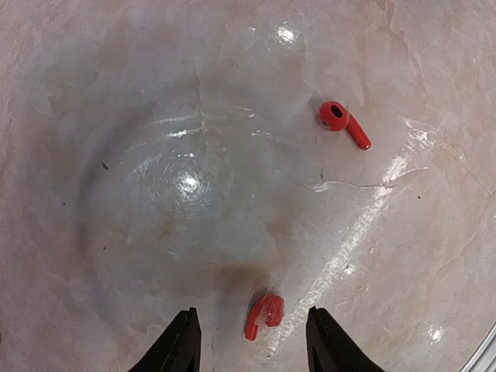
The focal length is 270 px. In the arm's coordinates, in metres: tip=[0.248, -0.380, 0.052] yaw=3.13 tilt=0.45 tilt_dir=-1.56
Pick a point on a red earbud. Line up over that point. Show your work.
Red earbud: pixel (336, 119)
Spot straight below the gripper: (252, 283)
Gap right in the picture ≈ 0.040 m
Gap up in the picture ≈ 0.079 m
Picture right, in the arm's axes = (cos(yaw), sin(yaw)) = (cos(3.13), sin(3.13)) = (-1.000, 0.012)
Picture up, in the arm's axes = (-sin(yaw), cos(yaw)) = (-0.012, -1.000)
Move = gap right * picture right + gap up * picture up = 0.040 * (-1.000, 0.012) + 0.079 * (-0.012, -1.000) = (-0.041, -0.079) m
New position = tip + move = (0.248, -0.380) + (-0.041, -0.079) = (0.207, -0.459) m
Distance to move = sqrt((-0.041)^2 + (-0.079)^2) = 0.089 m
Lined up before moving (within 0.02 m)? 0.089 >= 0.02, so no
